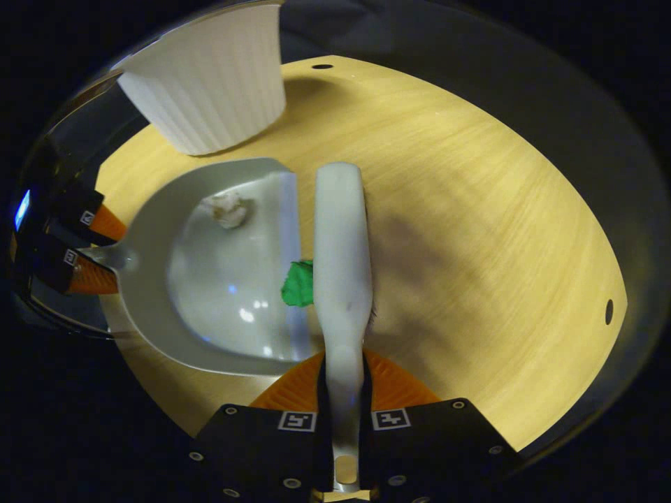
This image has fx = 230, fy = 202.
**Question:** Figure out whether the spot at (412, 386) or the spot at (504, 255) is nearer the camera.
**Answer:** The spot at (412, 386)

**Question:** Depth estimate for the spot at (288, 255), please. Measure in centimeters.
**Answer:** Roughly 20.3 centimetres

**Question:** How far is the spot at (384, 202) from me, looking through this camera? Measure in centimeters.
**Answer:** Roughly 22.1 centimetres

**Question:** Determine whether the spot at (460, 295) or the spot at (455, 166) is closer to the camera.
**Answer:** The spot at (460, 295)

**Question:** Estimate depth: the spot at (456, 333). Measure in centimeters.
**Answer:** Roughly 17.6 centimetres

